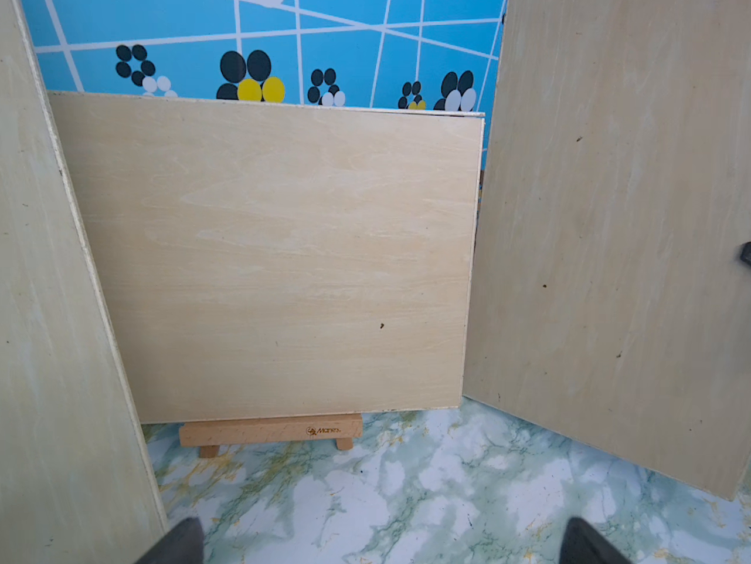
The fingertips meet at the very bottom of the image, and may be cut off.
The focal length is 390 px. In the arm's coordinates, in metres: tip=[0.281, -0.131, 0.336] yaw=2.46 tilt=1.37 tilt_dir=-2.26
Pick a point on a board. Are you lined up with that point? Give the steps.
Board: pixel (282, 226)
Going straight down, the gripper lands: below the image
Offset right in the image ≈ -0.088 m
Offset up in the image ≈ 0.321 m
Image right, in the arm's axes = (cos(yaw), sin(yaw)) = (cos(2.46), sin(2.46)) = (-0.777, 0.630)
Image up, in the arm's axes = (-sin(yaw), cos(yaw)) = (-0.630, -0.777)
Move = offset right × image right + offset up × image up = -0.088 × (-0.777, 0.630) + 0.321 × (-0.630, -0.777) = (-0.134, -0.305) m
Target = tip + move = (0.281, -0.131) + (-0.134, -0.305) = (0.147, -0.436) m
Distance to move = √((-0.134)² + (-0.305)²) = 0.333 m
Lined up (within 0.02 m)? 0.333 ≥ 0.02, so no
